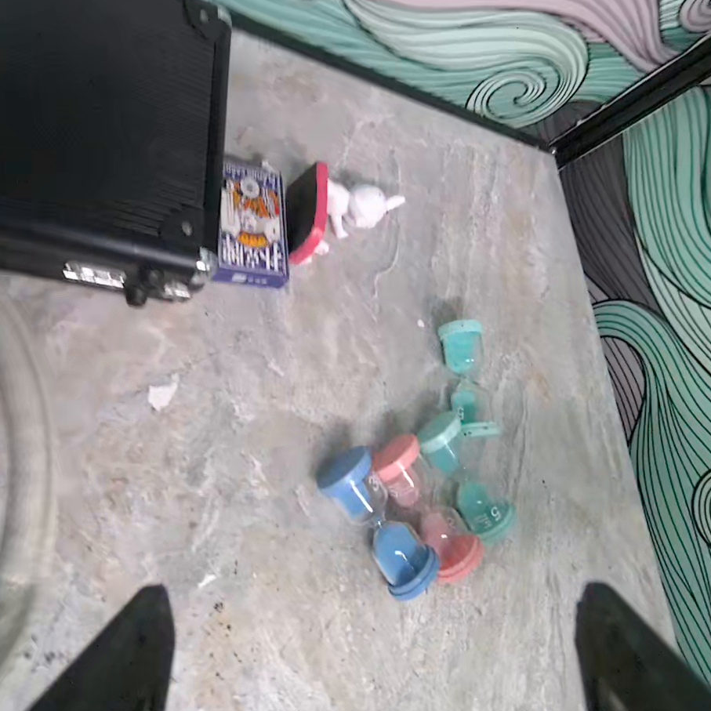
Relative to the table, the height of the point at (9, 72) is 6.3 centimeters.
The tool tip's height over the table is 27.6 centimeters.
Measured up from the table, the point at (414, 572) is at 3.4 centimeters.
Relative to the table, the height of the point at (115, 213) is 6.3 centimeters.
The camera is 36.3 centimeters above the table.
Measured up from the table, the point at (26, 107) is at 6.3 centimeters.
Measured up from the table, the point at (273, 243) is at 2.0 centimeters.
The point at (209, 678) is 0.0 centimeters above the table.
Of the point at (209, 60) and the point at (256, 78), the point at (209, 60) is higher.
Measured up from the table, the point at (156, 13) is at 6.3 centimeters.
